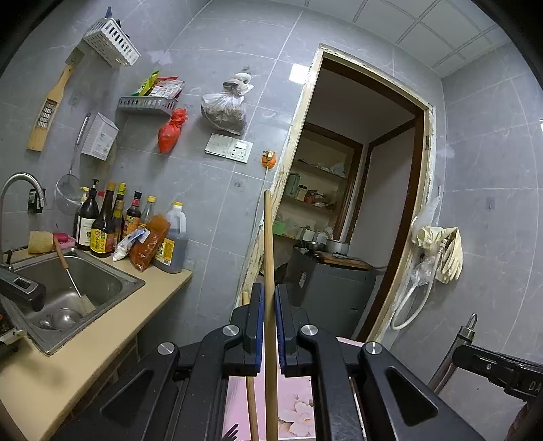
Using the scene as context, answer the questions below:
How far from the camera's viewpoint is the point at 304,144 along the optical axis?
2.06 metres

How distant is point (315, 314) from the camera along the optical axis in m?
1.21

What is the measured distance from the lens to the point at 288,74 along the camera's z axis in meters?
0.71

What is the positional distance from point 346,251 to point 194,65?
5.051 ft

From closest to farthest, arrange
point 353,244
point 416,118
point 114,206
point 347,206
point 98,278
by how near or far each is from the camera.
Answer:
point 98,278, point 114,206, point 416,118, point 353,244, point 347,206

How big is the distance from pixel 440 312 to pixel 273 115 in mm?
1110

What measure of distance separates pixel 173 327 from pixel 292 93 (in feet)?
3.74

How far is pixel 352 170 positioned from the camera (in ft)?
6.49

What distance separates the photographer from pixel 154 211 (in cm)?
74.6

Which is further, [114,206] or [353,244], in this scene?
[353,244]

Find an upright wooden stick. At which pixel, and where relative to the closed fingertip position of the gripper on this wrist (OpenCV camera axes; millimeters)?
[268, 271], offset (0, -13, -2)

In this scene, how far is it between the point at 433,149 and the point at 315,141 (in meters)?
1.45

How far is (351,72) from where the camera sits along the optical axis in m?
0.80

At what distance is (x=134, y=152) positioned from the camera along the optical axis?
70.8 centimetres

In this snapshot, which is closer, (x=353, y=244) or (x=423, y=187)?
(x=423, y=187)

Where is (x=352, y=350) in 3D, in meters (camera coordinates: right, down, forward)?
(0.034, 0.045, 0.070)

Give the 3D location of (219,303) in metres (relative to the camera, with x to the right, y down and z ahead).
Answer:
(-0.200, 0.272, 0.807)

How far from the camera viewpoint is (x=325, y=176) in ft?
6.91
